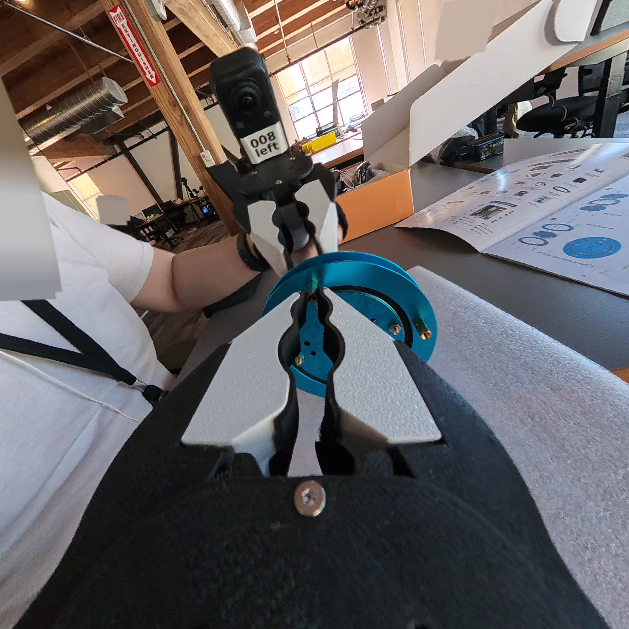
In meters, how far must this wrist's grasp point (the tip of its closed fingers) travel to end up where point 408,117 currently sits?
0.781

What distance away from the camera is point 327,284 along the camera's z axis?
15.8cm

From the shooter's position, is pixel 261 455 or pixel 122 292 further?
pixel 122 292

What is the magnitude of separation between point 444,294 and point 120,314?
0.385 m

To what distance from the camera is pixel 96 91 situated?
3734mm

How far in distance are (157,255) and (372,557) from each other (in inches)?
19.86

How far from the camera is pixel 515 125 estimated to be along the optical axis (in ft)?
6.675

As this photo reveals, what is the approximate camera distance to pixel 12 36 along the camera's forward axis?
2.912 m

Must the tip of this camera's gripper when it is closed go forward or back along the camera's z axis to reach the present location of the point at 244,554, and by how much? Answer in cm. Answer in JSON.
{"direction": "back", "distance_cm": 11.0}

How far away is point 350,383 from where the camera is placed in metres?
0.079

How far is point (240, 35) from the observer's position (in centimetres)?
448.3

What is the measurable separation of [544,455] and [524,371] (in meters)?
0.059

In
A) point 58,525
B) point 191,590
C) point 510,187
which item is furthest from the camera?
point 510,187

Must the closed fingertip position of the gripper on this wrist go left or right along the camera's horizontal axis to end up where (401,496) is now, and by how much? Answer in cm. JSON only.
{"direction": "right", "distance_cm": 1.8}

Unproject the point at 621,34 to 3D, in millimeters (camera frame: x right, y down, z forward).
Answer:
(1396, -1275, 1201)

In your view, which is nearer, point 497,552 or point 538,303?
point 497,552

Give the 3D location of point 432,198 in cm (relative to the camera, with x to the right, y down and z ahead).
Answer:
(24.7, -24.3, 55.3)

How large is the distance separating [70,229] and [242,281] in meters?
0.224

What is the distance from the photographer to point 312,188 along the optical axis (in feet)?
0.746

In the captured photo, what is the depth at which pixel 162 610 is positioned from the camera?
0.038 meters

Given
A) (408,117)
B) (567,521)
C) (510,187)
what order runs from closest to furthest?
(567,521)
(510,187)
(408,117)

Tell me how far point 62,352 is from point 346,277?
272mm

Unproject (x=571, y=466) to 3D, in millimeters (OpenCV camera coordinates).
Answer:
(135, 80, 138)

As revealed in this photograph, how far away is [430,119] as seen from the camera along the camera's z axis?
429 millimetres

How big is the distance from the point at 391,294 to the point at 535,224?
0.296 metres

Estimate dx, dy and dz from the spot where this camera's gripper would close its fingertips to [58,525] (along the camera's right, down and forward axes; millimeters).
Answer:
(-200, 180, 55)

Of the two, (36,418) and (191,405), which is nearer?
(191,405)
